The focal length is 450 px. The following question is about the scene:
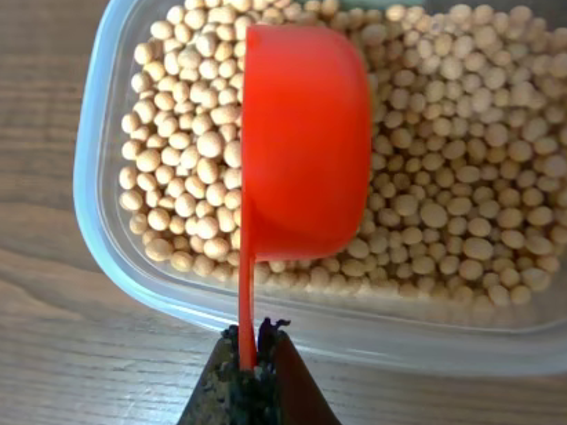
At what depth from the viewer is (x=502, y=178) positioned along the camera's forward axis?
0.152 metres

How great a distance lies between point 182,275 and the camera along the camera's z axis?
137mm

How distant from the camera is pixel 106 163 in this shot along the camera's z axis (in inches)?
5.27

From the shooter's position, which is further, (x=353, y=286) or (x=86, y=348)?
(x=86, y=348)

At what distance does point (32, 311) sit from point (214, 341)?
91mm

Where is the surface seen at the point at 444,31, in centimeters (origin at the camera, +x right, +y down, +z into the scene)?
(5.0, -5.7, 14.5)

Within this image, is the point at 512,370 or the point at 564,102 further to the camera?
the point at 564,102

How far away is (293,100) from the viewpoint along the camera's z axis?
0.098 meters

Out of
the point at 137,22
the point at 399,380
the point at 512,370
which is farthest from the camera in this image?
the point at 399,380

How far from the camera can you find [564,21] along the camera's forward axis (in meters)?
0.138

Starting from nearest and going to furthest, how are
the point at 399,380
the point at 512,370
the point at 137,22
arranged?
the point at 512,370 < the point at 137,22 < the point at 399,380

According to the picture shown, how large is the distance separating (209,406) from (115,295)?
5.84 inches

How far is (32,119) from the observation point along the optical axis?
0.696ft

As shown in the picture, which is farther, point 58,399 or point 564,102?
point 58,399

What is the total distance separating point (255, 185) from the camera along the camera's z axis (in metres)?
0.095

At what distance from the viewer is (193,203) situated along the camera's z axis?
0.458 ft

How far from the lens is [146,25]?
139 mm

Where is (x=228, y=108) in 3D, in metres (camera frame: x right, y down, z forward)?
(-0.018, -0.033, 0.141)

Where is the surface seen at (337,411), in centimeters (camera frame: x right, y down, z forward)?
(2.2, 8.2, 18.8)

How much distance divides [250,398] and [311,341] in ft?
0.174

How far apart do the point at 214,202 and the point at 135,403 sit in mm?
115

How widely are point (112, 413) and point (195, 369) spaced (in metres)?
0.045

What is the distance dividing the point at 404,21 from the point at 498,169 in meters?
0.056
